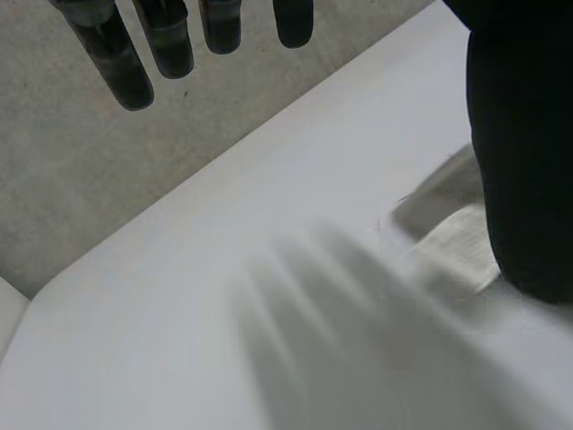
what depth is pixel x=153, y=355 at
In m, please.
0.32 m
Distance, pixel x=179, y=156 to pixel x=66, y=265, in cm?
23 cm
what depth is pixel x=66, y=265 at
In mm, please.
647 mm
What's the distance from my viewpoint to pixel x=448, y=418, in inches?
6 in
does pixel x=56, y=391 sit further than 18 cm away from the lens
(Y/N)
Y
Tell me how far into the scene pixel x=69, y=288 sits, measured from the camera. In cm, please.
56 cm
